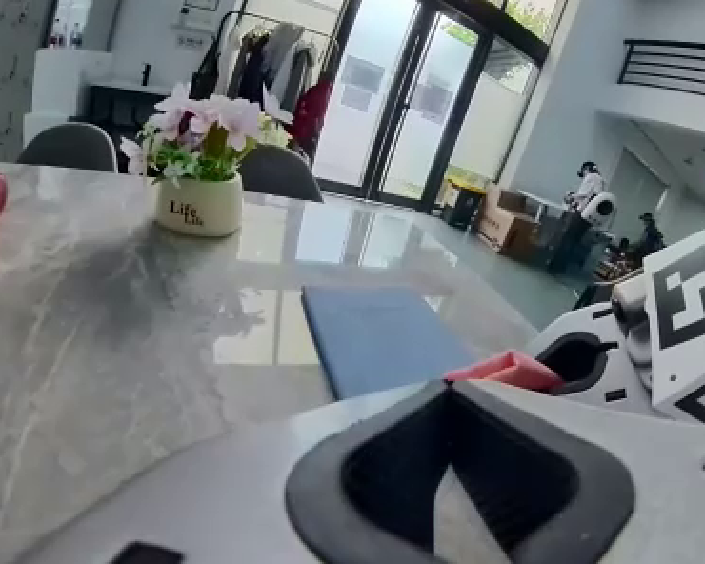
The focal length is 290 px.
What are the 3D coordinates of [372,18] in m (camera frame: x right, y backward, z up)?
(0.018, -2.316, 2.719)

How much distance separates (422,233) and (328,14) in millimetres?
3054

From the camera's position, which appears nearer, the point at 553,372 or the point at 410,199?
the point at 553,372

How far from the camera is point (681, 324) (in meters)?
0.077

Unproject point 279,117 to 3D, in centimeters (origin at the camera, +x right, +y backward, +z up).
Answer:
(-11.4, -37.7, 22.4)

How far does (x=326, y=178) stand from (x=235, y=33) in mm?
1717

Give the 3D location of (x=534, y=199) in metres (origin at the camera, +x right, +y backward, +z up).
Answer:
(2.209, -2.962, 1.007)

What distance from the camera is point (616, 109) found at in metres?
2.467

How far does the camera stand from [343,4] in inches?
86.47

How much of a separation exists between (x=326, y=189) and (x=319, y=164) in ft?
0.966

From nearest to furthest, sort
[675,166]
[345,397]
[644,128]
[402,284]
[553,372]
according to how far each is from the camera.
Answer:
[553,372] → [345,397] → [402,284] → [644,128] → [675,166]

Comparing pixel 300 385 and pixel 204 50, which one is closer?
pixel 300 385

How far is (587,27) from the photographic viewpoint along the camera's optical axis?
79.88 inches

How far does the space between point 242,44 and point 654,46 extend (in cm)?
528.6

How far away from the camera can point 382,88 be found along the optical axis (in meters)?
2.748

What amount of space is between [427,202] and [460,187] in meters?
0.481

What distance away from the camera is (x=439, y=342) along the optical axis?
31.1 cm

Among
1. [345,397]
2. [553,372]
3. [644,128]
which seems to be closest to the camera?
[553,372]

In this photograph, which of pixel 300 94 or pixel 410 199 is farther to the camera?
pixel 410 199

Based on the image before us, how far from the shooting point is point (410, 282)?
42.4 centimetres

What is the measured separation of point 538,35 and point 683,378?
4546 millimetres

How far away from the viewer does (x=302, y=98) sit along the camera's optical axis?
228.4cm

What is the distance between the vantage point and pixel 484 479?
0.081 metres
